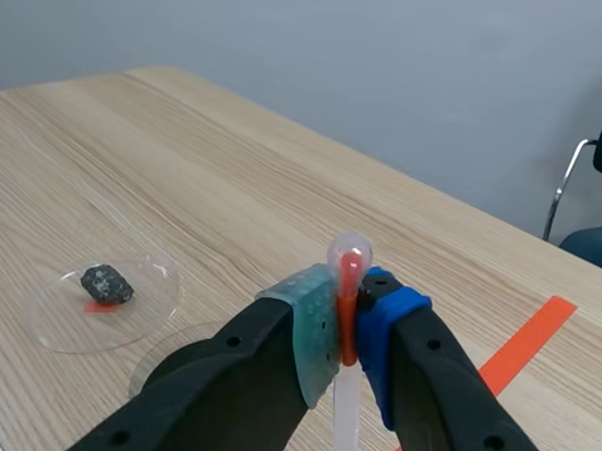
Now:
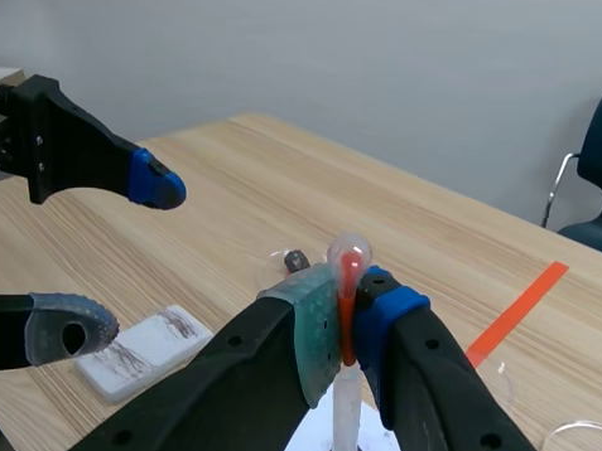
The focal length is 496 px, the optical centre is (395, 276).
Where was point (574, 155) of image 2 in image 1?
[590, 142]
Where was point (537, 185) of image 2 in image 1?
[539, 179]
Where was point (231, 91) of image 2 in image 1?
[167, 49]
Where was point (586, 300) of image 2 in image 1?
out of view
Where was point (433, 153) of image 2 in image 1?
[414, 134]
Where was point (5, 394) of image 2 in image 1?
out of view
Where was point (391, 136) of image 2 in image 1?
[363, 112]
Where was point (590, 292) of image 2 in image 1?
out of view
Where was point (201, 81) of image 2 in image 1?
[130, 35]
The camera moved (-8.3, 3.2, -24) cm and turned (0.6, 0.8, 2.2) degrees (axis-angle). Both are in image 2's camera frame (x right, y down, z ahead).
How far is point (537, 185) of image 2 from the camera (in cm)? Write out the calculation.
Match in image 1: (539, 179)
Lens distortion: small
With the camera's turn undone = (539, 179) rotated by (-0.6, -0.8, -2.2) degrees = (528, 179)
Shift in x = 528 − 537 = -9 px, too small to triangulate
Depth by eye ≈ 127.0 cm
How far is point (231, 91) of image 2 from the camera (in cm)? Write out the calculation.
Match in image 1: (167, 49)
Lens distortion: small
With the camera's turn undone = (167, 49) rotated by (-0.6, -0.8, -2.2) degrees = (151, 63)
Shift in x = 151 − 231 = -80 px
Pixels from centre = 151 − 395 = -244 px
Depth = (focal length × move right − pixels from centre × move ahead) / shift = (496 × (-8.3) − (-244) × (-24)) / (-80) = (-4116.8 − 5856) / (-80) = -9972.8 / (-80) = 124.7 cm
